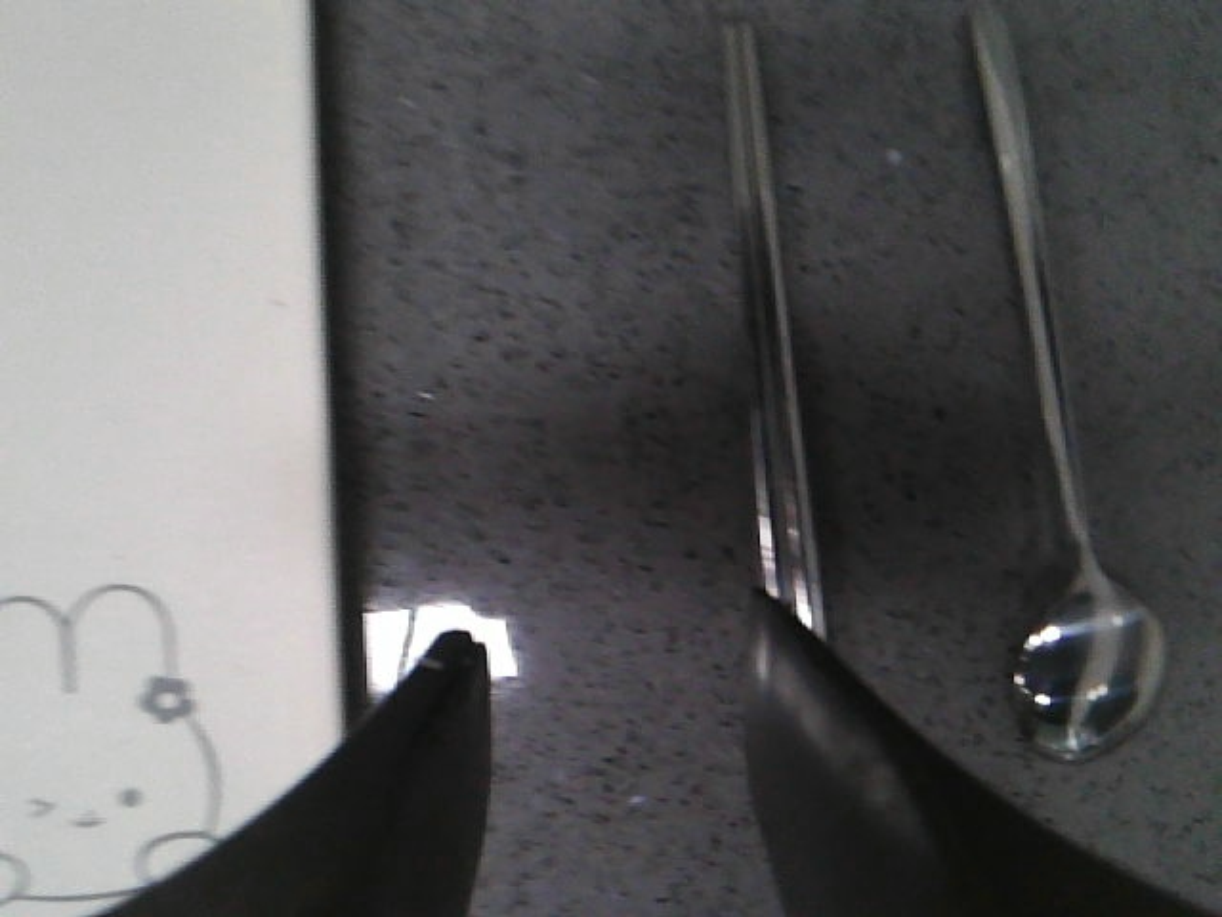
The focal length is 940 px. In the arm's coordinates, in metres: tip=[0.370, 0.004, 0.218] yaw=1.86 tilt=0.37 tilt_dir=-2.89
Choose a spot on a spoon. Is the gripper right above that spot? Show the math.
Spoon: pixel (1089, 669)
Going straight down, the gripper lands at: (620, 576)
Error right in the image: about 0.110 m
Error up in the image: about -0.026 m
Image right, in the arm's axes = (cos(yaw), sin(yaw)) = (cos(1.86), sin(1.86)) = (-0.285, 0.958)
Image up, in the arm's axes = (-sin(yaw), cos(yaw)) = (-0.958, -0.285)
Move = error right * image right + error up * image up = 0.110 * (-0.285, 0.958) + (-0.026) * (-0.958, -0.285) = (-0.006, 0.113) m
Goal = tip + move = (0.370, 0.004) + (-0.006, 0.113) = (0.364, 0.117) m
Length of the move = sqrt((-0.006)^2 + 0.113^2) = 0.113 m
Lined up (within 0.02 m)? 0.113 >= 0.02, so no
